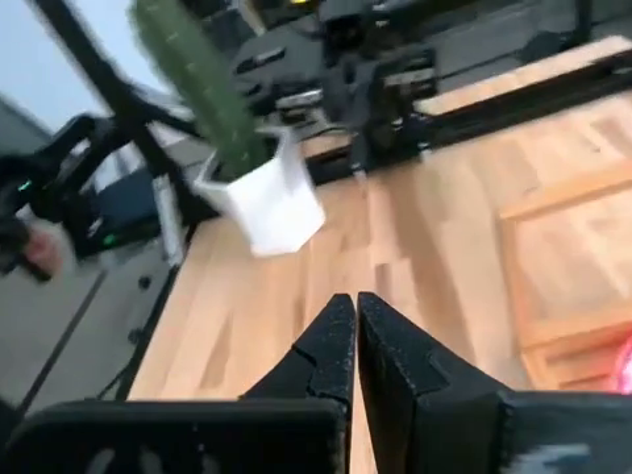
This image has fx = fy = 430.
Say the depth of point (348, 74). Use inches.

18.3 in

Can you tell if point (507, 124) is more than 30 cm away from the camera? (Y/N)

Y

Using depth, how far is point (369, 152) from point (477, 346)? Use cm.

38.4 cm

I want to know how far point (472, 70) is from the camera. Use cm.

275.5 cm

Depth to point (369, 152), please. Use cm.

68.9 cm

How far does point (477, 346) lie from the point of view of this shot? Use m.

0.395 m

